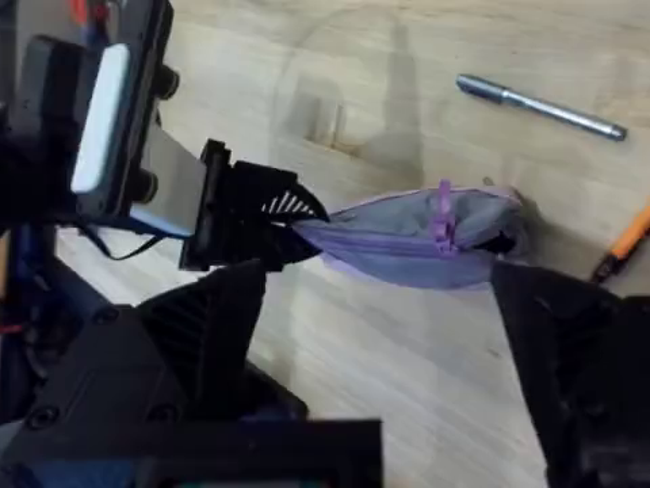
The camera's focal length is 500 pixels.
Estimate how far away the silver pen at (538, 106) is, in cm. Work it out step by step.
Real span ≈ 14.3 cm
Opposite edges: (456, 79), (625, 136)
Span in pixels = √((625 - 456)² + (136 - 79)²) = 178 px
Distance from the camera = focal length × real span / span in pixels = 500 × 14.3 / 178 = 40.2 cm
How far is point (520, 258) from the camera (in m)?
0.393
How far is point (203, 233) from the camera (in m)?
0.377
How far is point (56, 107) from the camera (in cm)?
30.3
